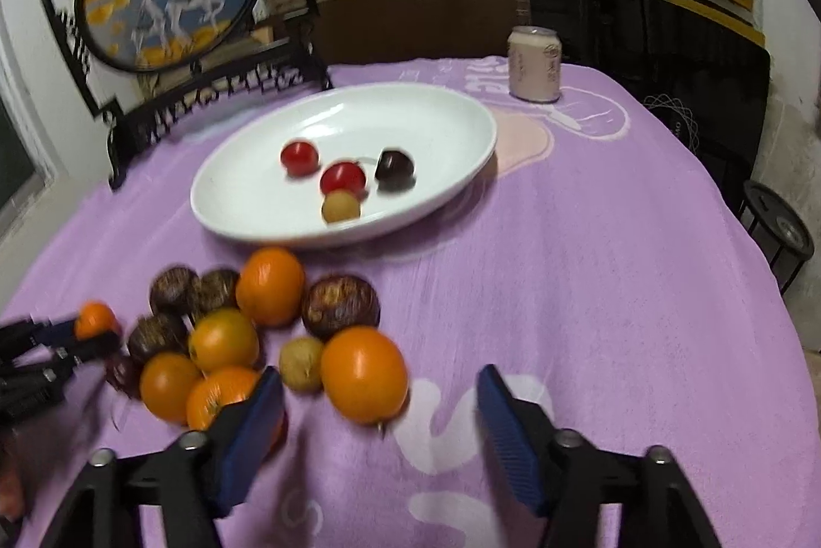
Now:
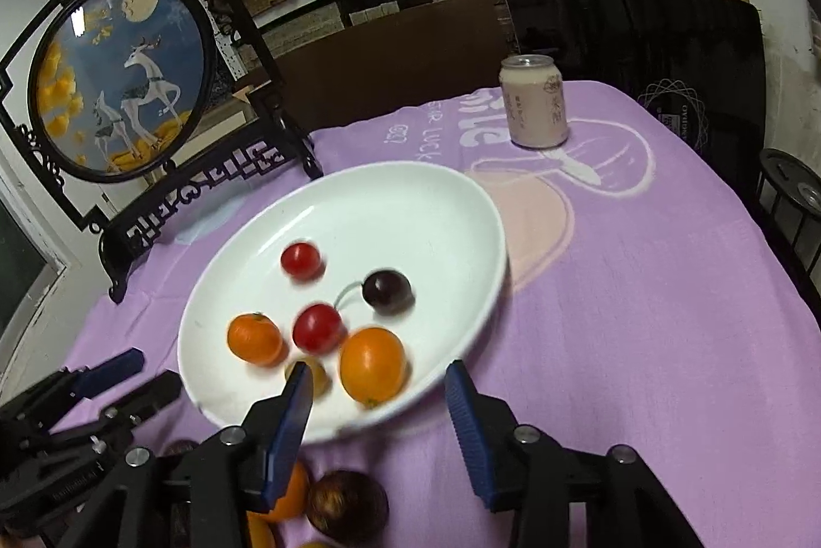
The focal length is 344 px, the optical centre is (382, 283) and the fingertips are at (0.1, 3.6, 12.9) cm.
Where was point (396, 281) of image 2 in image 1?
[404, 161]
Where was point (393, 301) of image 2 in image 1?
[396, 179]
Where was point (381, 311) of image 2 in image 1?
[384, 186]
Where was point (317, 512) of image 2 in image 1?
[313, 307]
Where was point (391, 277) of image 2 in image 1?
[401, 156]
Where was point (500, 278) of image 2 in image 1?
[488, 155]
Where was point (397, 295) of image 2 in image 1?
[400, 174]
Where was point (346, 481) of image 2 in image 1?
[345, 279]
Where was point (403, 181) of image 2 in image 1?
[413, 97]
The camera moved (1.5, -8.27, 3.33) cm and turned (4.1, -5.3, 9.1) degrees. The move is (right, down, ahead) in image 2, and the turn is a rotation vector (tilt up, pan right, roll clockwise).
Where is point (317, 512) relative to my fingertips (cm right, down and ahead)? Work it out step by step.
In image 1: (313, 307)
Lens distortion: too large to triangulate
Depth ~ 13.5 cm
Right of the camera ~ -3.1 cm
Down from the camera ~ 10.9 cm
Offset = (right, down, depth) - fingertips = (-3.1, 10.9, 13.5) - (0.1, 3.6, 12.9) = (-3.2, 7.3, 0.6) cm
Between the fingers? no
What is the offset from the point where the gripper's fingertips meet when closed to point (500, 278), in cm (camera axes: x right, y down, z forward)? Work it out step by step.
In image 1: (488, 155)
Lens distortion: too large to triangulate
Depth ~ 17.2 cm
Right of the camera ~ 6.2 cm
Down from the camera ~ -0.2 cm
Offset = (right, down, depth) - fingertips = (6.2, -0.2, 17.2) - (0.1, 3.6, 12.9) = (6.1, -3.8, 4.3) cm
Between the fingers? no
